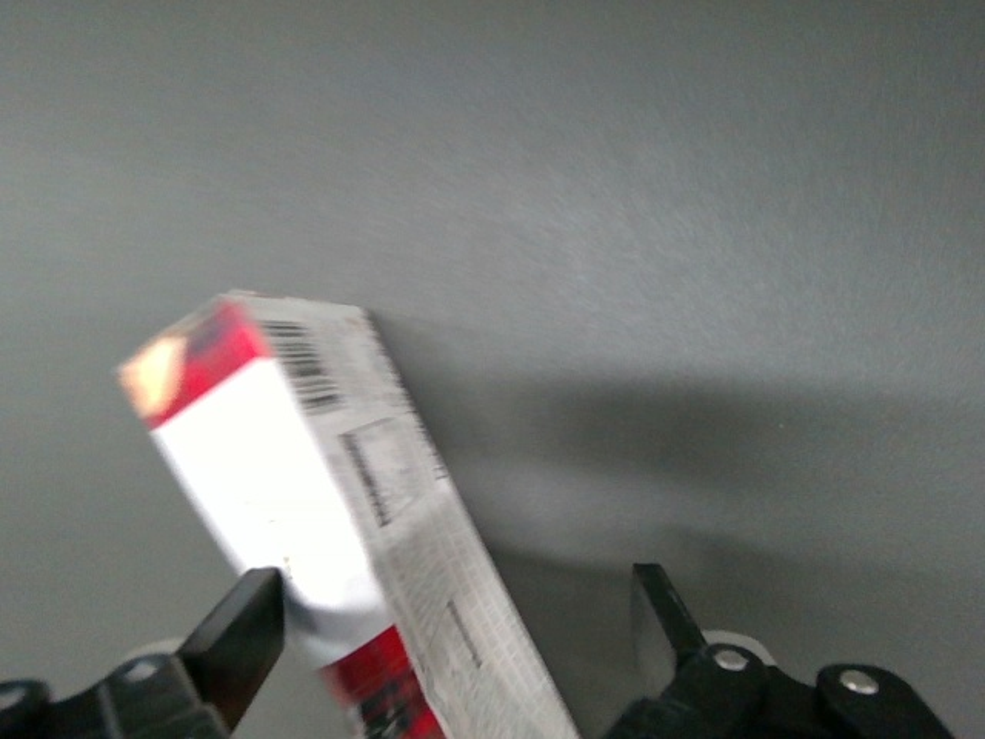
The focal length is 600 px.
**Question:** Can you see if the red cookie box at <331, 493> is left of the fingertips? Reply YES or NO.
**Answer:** YES

